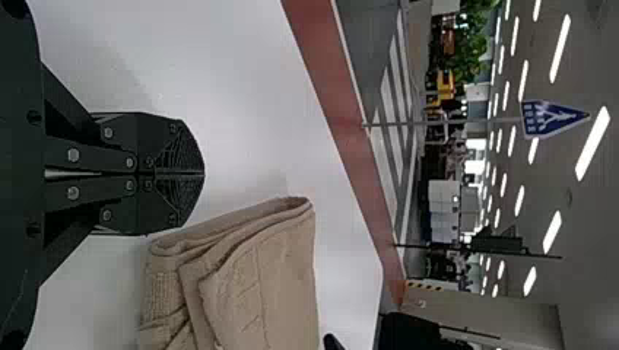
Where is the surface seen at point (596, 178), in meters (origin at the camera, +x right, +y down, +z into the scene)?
(3.470, 0.060, 3.789)

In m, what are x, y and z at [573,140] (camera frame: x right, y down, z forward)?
(3.683, -0.463, 4.376)

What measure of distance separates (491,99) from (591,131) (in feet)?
18.647

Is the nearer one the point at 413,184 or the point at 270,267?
the point at 270,267

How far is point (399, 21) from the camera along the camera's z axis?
5.605m

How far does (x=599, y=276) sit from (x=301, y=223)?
4771 millimetres

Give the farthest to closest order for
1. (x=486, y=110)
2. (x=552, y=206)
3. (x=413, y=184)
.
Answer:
(x=486, y=110) > (x=413, y=184) > (x=552, y=206)

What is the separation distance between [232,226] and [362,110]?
345.8cm

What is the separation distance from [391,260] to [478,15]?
849.4cm

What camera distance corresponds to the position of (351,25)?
3.157 meters

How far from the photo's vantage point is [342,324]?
0.562 meters

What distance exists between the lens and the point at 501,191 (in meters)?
7.405

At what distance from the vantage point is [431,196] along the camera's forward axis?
8704 mm

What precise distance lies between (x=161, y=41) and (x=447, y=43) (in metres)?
11.245

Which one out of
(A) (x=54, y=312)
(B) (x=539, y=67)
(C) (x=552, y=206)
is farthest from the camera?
(B) (x=539, y=67)

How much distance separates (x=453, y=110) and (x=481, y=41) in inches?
94.15

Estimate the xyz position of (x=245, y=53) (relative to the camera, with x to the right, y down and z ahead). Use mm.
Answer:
(-58, -111, 289)

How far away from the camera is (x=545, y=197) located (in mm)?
5187

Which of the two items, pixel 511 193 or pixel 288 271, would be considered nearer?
pixel 288 271

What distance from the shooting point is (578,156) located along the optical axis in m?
4.213

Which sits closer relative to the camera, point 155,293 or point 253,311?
point 155,293

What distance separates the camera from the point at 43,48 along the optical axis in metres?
0.149

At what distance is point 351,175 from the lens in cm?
323.6
